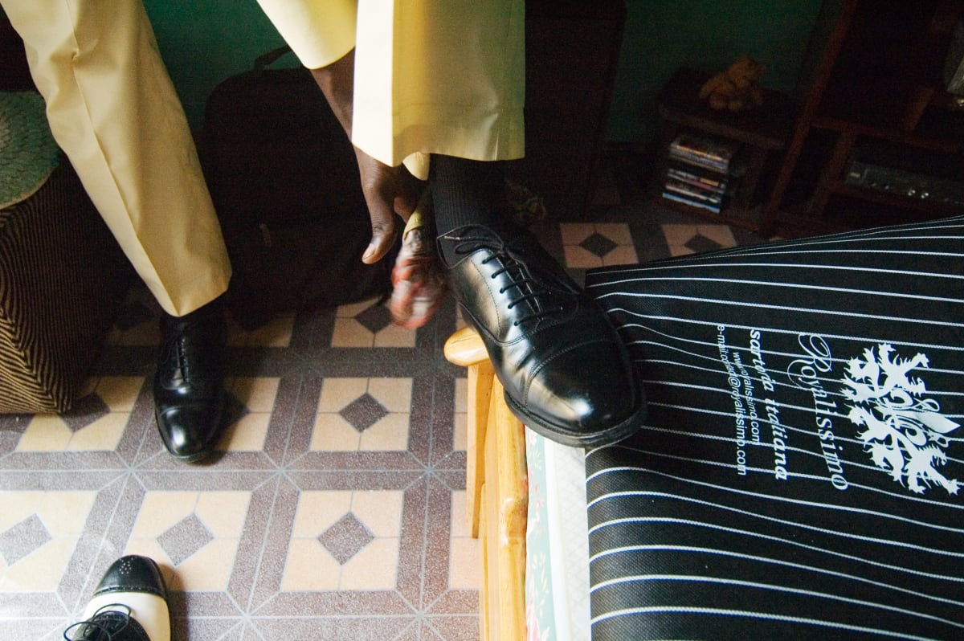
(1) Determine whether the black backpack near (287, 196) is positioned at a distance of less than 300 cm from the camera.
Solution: Yes.
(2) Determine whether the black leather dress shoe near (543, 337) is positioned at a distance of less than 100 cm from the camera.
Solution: Yes.
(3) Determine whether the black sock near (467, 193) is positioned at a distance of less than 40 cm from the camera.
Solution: No.
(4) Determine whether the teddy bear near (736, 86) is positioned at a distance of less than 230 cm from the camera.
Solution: Yes.
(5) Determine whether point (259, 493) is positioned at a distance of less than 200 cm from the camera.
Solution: Yes.
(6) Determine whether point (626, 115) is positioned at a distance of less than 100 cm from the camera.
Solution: No.
